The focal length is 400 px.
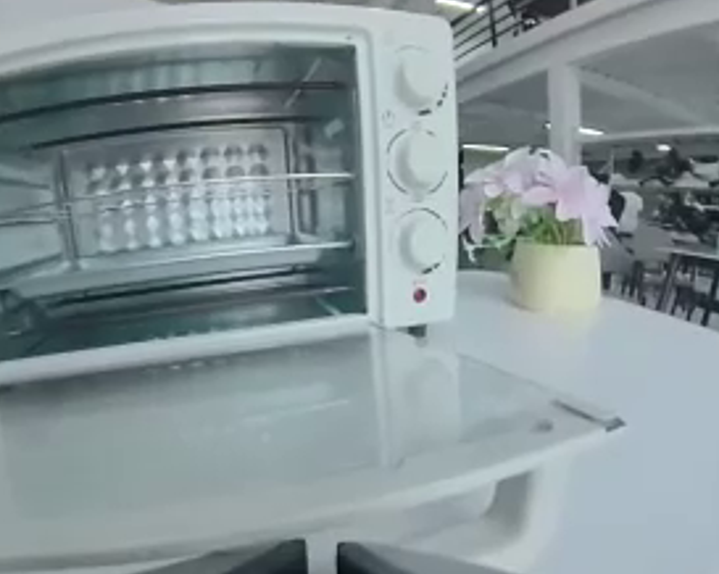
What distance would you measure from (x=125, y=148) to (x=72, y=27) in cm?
24.1

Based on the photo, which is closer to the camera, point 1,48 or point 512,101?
point 1,48

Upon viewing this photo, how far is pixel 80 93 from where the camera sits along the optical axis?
277 mm

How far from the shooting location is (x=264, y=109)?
0.428 m

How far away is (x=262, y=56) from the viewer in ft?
0.987

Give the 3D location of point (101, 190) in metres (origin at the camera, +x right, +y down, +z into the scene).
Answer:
(-0.317, -0.129, 0.436)

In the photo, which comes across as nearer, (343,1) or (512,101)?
(512,101)

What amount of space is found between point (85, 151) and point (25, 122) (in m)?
0.126

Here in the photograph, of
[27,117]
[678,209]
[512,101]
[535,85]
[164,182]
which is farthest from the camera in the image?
[512,101]

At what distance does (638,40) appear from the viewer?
9.680 ft

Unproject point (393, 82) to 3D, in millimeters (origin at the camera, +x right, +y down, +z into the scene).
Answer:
(28, -157, 296)

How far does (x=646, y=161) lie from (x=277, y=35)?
4.644 meters

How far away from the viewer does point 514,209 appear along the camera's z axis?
41.3cm

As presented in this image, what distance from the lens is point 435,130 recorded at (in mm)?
312

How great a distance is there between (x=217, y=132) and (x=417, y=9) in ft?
31.892

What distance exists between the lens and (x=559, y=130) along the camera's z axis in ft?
13.372

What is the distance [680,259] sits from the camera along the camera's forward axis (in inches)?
58.85
